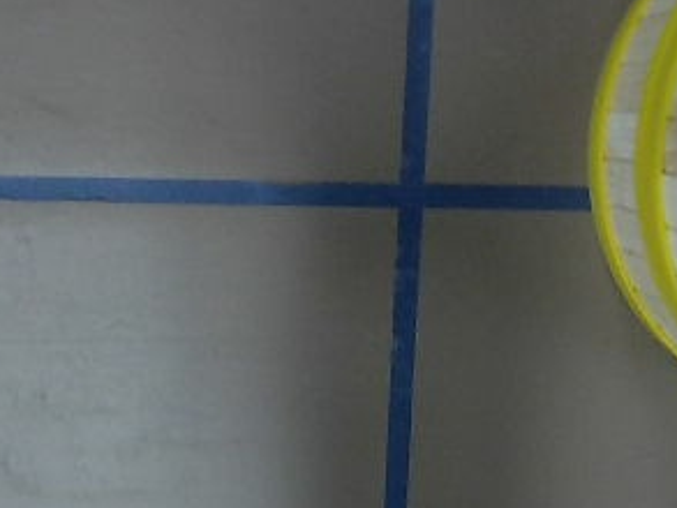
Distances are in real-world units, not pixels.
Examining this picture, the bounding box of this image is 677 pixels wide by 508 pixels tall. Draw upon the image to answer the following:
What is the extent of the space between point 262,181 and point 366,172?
1.66 inches

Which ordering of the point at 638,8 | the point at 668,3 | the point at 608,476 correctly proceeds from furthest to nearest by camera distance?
the point at 608,476 > the point at 638,8 > the point at 668,3

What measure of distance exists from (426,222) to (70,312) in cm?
15.1

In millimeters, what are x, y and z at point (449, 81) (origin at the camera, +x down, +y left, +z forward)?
(-68, -43, 440)

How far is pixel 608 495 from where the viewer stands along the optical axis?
1.532 feet

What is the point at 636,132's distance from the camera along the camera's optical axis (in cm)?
40.1

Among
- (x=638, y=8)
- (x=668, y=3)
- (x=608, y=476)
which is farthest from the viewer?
(x=608, y=476)

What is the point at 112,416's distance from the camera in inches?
17.37

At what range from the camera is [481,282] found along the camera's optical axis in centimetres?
45.1

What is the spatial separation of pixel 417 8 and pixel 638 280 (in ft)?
0.446

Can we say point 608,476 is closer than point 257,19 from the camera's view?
No

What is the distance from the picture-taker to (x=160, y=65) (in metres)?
0.428

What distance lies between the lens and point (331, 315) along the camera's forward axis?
1.463 feet

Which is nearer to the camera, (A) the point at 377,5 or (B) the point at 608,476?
(A) the point at 377,5

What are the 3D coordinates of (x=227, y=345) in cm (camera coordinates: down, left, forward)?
(3.8, 4.6, 44.3)

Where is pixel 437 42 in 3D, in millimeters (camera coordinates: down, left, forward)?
(-82, -38, 438)

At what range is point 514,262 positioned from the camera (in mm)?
451

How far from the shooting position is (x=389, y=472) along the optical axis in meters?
0.456

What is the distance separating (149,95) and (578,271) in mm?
189

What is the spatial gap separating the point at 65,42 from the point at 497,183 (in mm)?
181

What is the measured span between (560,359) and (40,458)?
0.224 metres

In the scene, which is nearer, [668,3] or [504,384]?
[668,3]

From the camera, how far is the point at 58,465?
0.441 metres
